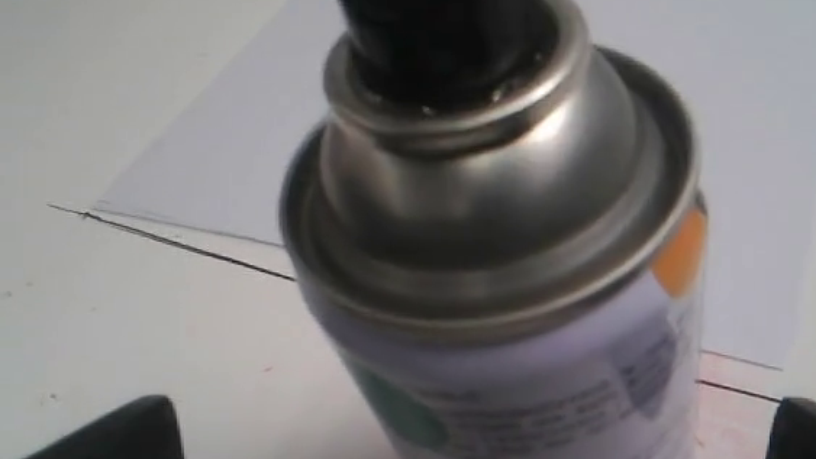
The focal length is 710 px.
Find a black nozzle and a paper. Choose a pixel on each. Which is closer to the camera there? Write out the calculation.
Black nozzle: pixel (442, 35), depth ~ 7.6 cm
Paper: pixel (755, 49), depth ~ 31.5 cm
Comparison: 7.6 < 31.5
Answer: black nozzle
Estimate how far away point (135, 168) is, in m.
0.342
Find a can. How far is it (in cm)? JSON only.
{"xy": [497, 255], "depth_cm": 8.2}
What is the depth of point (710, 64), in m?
0.314
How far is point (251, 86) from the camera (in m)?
0.370
